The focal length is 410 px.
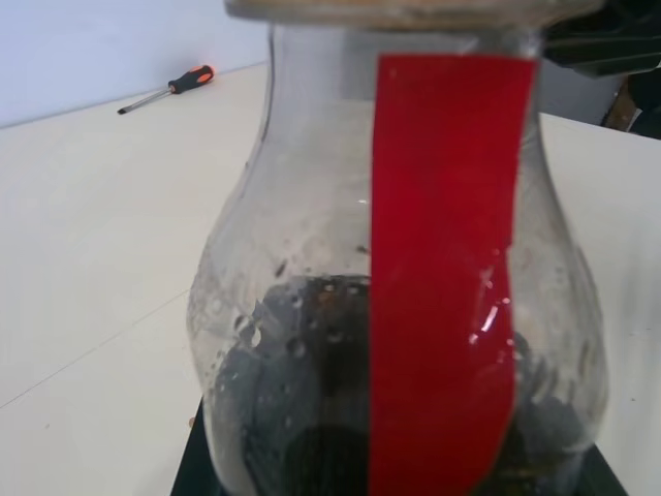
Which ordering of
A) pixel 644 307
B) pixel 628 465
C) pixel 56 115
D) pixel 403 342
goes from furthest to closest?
pixel 56 115
pixel 644 307
pixel 628 465
pixel 403 342

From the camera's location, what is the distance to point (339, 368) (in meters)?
0.083

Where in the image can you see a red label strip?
[444,269]

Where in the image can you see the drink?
[300, 413]

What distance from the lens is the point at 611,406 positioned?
8.30 inches

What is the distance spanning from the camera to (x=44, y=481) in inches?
6.66

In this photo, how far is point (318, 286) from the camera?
0.126 m

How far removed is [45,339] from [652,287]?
0.392m

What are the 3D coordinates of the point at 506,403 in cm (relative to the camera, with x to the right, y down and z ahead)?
(3.2, 2.8, 7.3)

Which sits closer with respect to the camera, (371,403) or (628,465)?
(371,403)

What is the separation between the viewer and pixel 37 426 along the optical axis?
18.7cm

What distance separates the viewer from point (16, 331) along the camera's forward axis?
23.0cm

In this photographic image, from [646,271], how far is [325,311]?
0.300m

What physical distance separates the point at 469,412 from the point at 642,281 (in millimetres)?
296

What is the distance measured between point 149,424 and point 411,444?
16.7 centimetres

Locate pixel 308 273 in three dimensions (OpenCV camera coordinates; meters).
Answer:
(-0.008, 0.009, 0.157)

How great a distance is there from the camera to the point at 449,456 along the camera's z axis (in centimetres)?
6.2

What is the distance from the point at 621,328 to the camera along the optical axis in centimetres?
25.4
